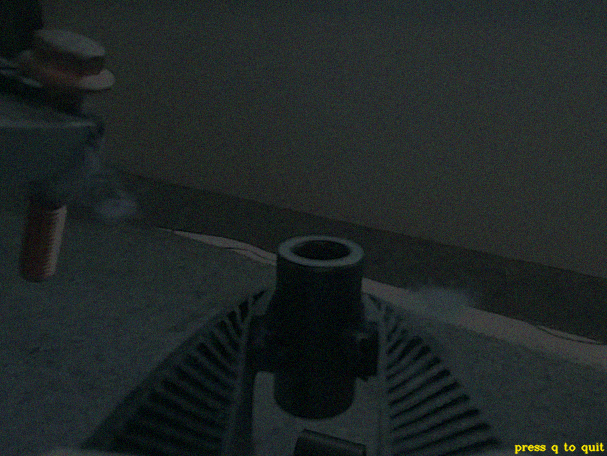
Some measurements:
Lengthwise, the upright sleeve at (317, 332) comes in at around 3.7 centimeters.
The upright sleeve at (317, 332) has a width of 2.3 centimeters.
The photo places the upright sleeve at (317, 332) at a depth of 10.2 centimeters.
